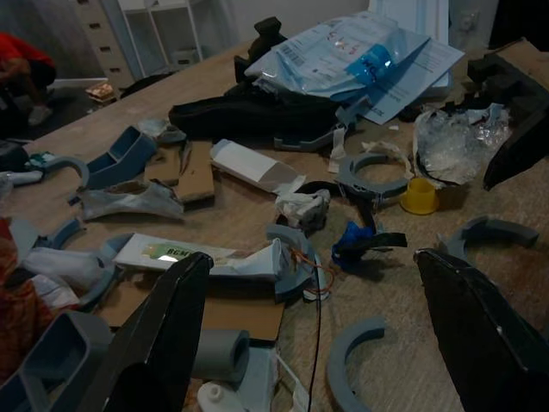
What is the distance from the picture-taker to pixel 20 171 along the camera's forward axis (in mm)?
444

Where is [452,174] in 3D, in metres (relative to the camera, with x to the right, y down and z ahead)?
(0.149, -0.026, 0.290)

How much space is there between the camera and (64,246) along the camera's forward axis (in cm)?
32.6

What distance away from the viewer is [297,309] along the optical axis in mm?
229

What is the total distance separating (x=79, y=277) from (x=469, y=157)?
339 millimetres

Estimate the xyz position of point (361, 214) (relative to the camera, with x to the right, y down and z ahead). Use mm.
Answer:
(72, 7, 286)

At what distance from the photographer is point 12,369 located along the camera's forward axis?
215mm

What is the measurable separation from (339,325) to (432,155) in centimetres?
19.3

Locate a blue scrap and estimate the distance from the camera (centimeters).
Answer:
(356, 240), 24.7 centimeters

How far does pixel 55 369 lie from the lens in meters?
0.22

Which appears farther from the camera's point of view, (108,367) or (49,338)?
(49,338)

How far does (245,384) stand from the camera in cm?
19.2

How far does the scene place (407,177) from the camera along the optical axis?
313 millimetres

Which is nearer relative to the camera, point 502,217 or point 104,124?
point 502,217

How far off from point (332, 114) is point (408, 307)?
0.729ft

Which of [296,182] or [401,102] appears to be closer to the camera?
[296,182]

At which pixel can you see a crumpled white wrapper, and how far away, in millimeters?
(300, 207), 275 millimeters

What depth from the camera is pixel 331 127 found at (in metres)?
0.38

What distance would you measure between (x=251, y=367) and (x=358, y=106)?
29.4 cm
